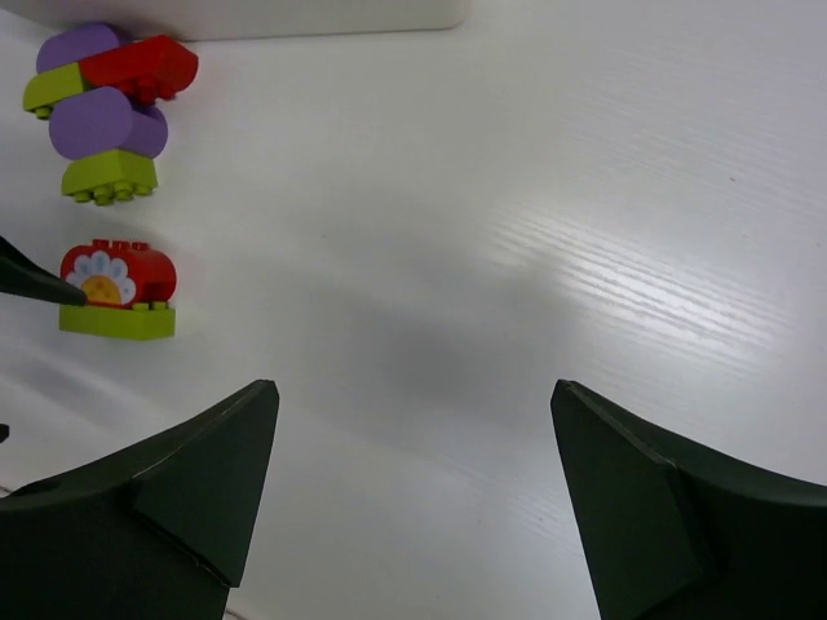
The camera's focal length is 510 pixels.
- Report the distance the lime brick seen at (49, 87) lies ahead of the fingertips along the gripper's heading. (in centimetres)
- Something like 23.7 cm.
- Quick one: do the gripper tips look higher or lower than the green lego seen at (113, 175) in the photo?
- The gripper tips are lower in the photo.
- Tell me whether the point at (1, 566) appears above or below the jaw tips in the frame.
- In the frame, the point at (1, 566) is below the jaw tips.
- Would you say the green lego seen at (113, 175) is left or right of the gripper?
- Looks like left.
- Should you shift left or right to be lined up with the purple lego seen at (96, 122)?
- My answer: left.
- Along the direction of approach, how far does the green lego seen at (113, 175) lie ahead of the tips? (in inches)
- Around 7.5 in forward.
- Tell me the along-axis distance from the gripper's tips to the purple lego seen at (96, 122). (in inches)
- Looks like 8.5 in.
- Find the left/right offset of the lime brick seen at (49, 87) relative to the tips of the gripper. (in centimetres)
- About 23.0 cm to the left, I think.
